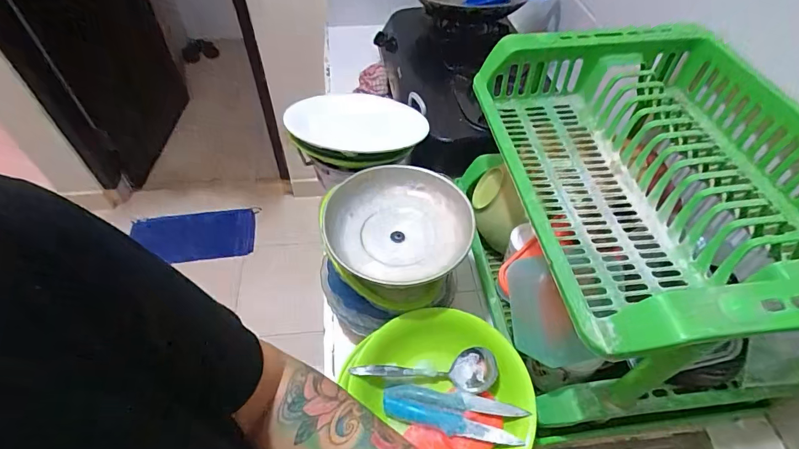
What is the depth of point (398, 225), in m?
0.568
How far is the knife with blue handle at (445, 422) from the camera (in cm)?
50.4
